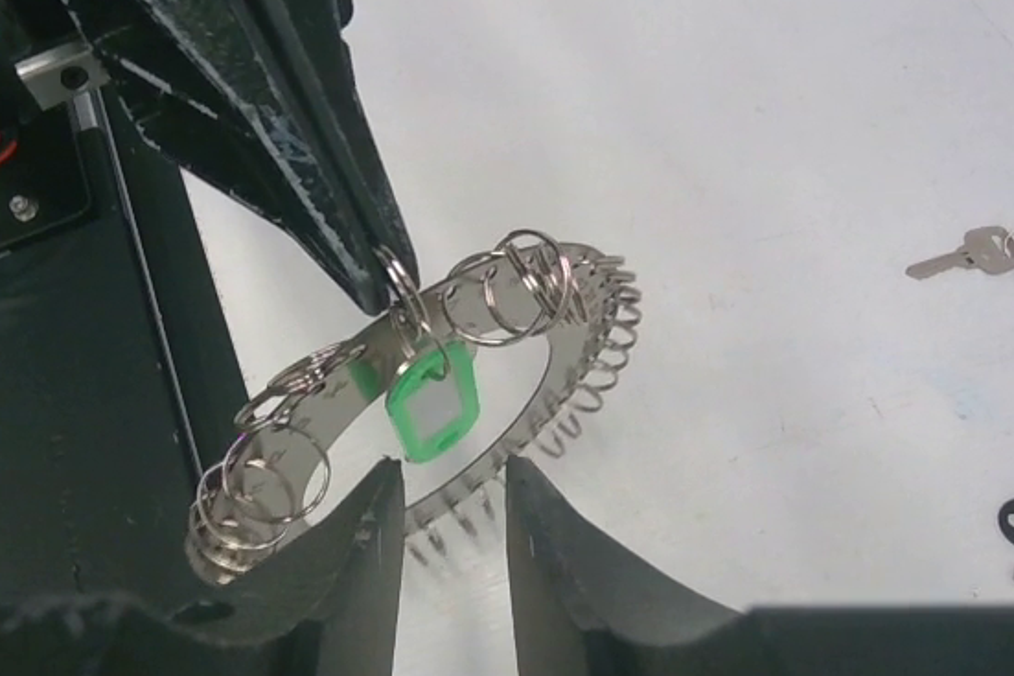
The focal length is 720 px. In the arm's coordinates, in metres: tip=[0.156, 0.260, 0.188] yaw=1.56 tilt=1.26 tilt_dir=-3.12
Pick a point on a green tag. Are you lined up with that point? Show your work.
Green tag: pixel (431, 407)
Going straight down, the gripper lands at: (493, 579)
Gap right in the image ≈ -0.005 m
Gap up in the image ≈ 0.015 m
Image right, in the arm's axes = (cos(yaw), sin(yaw)) = (cos(1.56), sin(1.56)) = (0.011, 1.000)
Image up, in the arm's axes = (-sin(yaw), cos(yaw)) = (-1.000, 0.011)
Move = gap right × image right + gap up × image up = -0.005 × (0.011, 1.000) + 0.015 × (-1.000, 0.011) = (-0.015, -0.005) m
New position = tip + move = (0.156, 0.260) + (-0.015, -0.005) = (0.141, 0.255) m
Distance to move = √((-0.015)² + (-0.005)²) = 0.016 m
Lined up (within 0.02 m)? 0.016 < 0.02, so yes
